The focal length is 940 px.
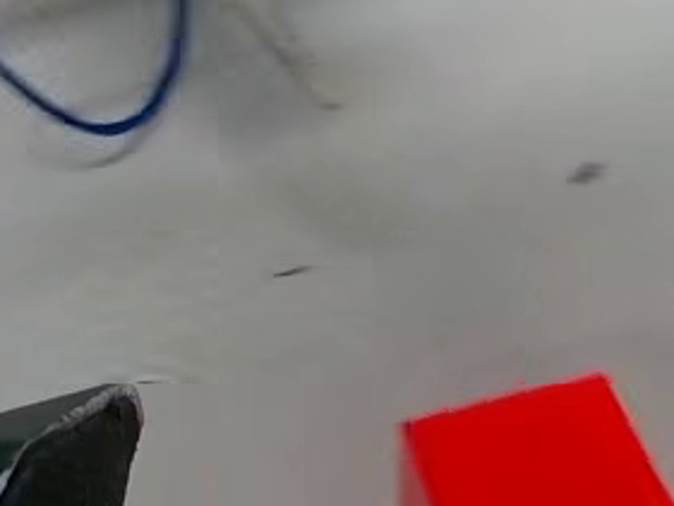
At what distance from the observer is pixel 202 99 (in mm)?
206

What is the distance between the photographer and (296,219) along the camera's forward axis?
0.18 metres

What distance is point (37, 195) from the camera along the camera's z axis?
19.2 cm

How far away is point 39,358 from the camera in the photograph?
0.538 feet

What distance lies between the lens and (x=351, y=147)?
19.4 centimetres

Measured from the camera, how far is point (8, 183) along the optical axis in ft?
0.64

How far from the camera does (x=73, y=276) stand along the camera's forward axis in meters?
0.18

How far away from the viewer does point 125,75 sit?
0.21 m

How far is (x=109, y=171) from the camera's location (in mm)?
194
